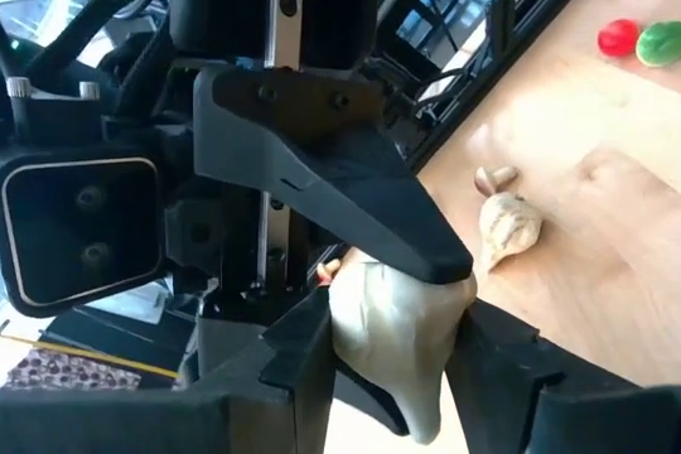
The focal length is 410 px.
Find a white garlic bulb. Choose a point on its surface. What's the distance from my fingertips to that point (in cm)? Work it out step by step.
Where the fingertips would meet: pixel (395, 302), depth ≈ 11.0 cm
White garlic bulb: pixel (510, 221), depth ≈ 29.3 cm
Ahead = object depth − fingertip depth = 29.3 − 11.0 = 18.3 cm
Right of the fingertips ≈ 9.9 cm
Down from the fingertips ≈ -2.6 cm
Straight-line distance = √(ahead² + right² + down²) = √(18.3² + 9.9² + (-2.6)²) = 21.0 cm
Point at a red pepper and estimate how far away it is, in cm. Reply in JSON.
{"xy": [619, 35], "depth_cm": 31.1}
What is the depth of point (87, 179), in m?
0.121
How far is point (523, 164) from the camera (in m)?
0.366
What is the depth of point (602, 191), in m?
0.280
